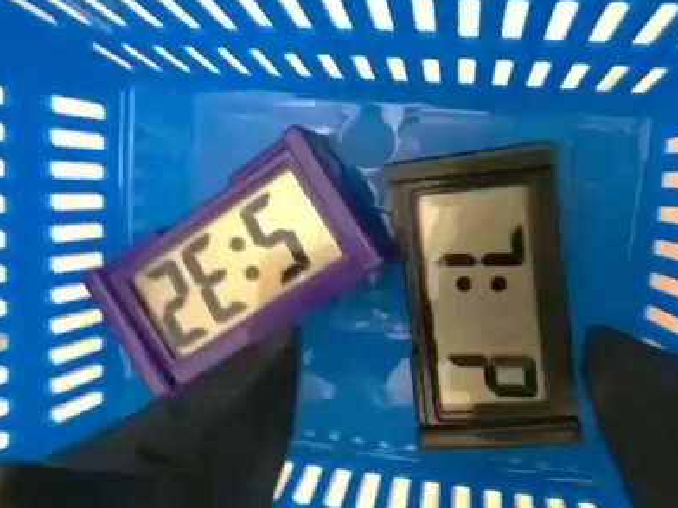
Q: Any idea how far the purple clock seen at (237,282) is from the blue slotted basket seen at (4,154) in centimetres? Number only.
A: 5.7
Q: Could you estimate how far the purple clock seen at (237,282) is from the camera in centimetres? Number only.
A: 12.1
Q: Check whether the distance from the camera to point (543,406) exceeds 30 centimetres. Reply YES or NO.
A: NO
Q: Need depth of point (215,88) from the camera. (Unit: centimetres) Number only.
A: 14.5
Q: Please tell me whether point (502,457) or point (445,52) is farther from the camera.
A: point (502,457)
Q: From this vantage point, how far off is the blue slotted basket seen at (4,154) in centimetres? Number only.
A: 12.5
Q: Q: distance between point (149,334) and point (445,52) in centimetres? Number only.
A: 8.7
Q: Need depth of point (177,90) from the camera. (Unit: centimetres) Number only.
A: 14.9
